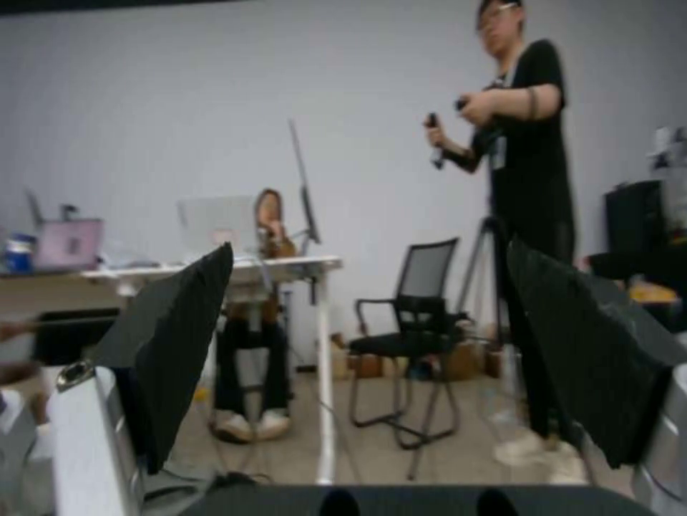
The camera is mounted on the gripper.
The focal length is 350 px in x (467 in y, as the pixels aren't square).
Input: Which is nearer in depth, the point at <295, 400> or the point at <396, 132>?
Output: the point at <295, 400>
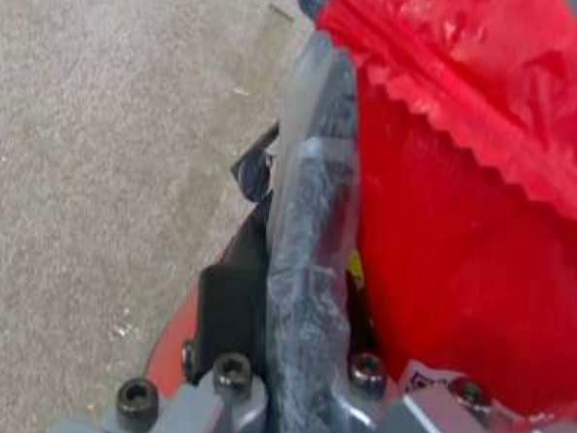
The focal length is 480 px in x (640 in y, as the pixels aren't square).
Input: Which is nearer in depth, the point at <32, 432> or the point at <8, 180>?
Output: the point at <32, 432>
